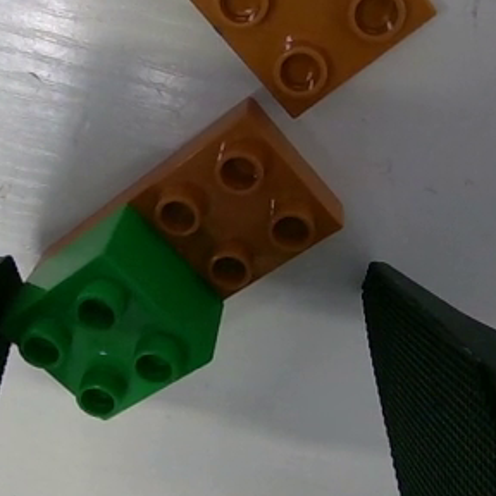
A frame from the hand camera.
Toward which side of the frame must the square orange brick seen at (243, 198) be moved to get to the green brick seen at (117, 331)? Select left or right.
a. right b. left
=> b
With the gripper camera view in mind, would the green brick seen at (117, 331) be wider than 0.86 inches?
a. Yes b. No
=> a
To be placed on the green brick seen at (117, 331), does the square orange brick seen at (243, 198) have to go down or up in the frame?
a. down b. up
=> a
